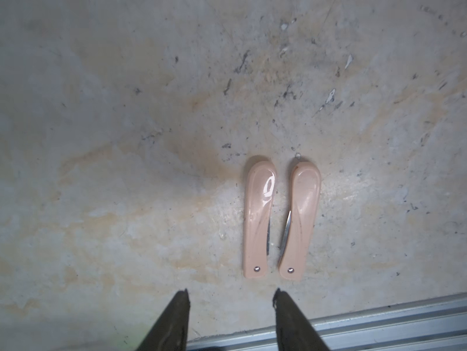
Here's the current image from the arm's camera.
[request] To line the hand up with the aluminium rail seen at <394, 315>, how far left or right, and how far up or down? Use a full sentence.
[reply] To face the aluminium rail seen at <394, 315> head-on, the hand should translate 16.7cm right and 10.7cm down.
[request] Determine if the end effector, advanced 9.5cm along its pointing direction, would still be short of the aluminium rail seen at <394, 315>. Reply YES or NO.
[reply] NO
